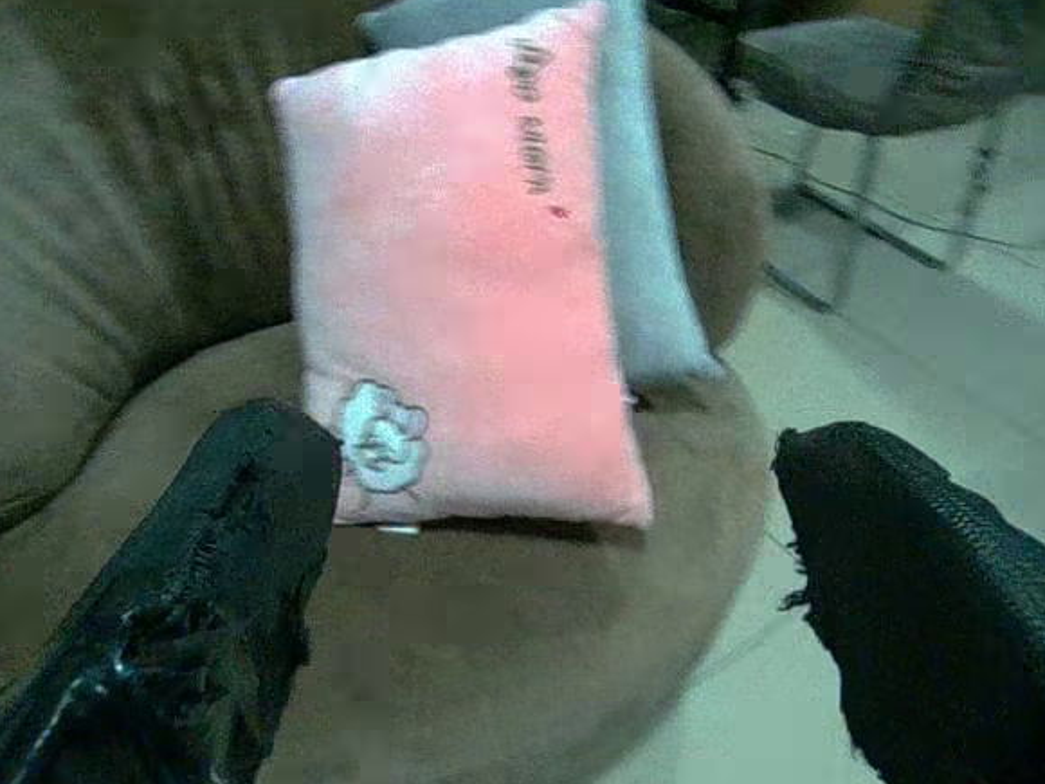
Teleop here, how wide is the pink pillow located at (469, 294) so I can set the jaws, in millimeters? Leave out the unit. 247
